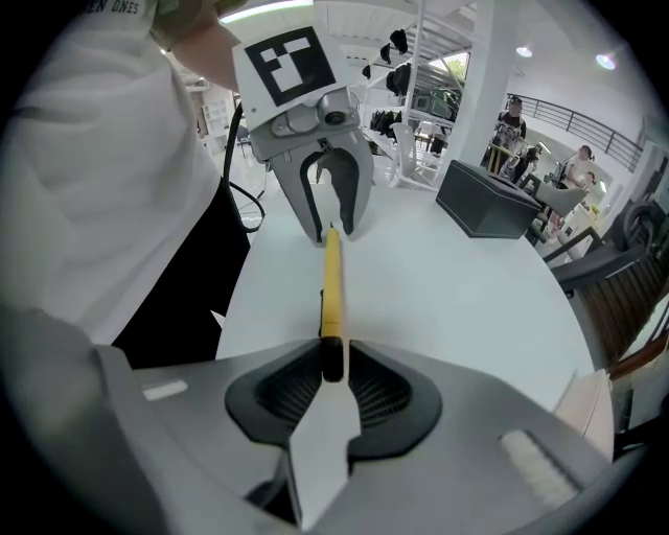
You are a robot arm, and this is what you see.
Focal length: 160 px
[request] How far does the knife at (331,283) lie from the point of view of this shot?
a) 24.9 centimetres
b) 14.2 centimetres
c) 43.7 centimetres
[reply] b) 14.2 centimetres
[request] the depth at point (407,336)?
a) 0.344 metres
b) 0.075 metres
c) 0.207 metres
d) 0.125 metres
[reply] d) 0.125 metres
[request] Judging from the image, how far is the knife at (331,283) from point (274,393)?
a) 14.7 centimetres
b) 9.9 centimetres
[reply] b) 9.9 centimetres
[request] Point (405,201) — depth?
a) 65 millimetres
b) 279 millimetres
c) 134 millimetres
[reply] b) 279 millimetres
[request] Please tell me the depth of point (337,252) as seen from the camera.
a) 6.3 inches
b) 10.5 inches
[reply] a) 6.3 inches
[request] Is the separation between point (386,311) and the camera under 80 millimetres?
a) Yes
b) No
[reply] b) No
